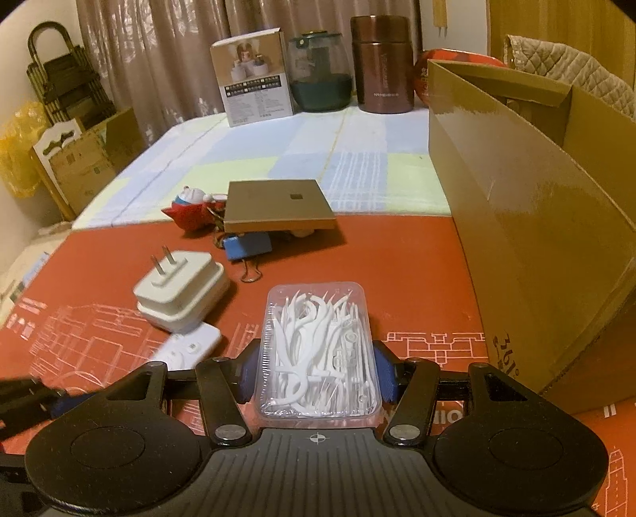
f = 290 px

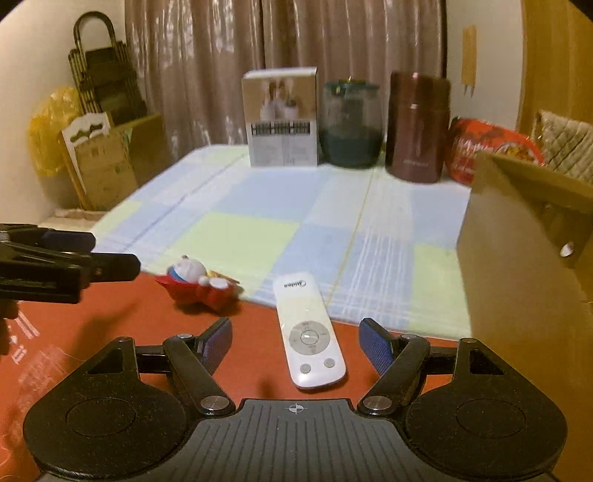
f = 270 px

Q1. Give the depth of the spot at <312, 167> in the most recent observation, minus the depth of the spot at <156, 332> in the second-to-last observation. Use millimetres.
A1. 297mm.

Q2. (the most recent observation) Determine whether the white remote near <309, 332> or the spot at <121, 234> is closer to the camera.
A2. The white remote near <309, 332>.

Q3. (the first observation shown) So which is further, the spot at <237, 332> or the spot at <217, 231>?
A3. The spot at <217, 231>.

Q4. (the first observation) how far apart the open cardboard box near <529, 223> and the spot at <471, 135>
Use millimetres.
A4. 95mm.

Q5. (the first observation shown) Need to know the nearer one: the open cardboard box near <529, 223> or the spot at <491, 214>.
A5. The open cardboard box near <529, 223>.

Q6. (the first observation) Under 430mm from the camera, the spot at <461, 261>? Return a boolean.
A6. True

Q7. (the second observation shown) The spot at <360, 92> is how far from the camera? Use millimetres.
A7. 409mm.

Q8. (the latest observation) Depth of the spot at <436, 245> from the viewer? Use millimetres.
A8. 309mm.

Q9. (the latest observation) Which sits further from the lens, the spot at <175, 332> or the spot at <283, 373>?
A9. The spot at <175, 332>.

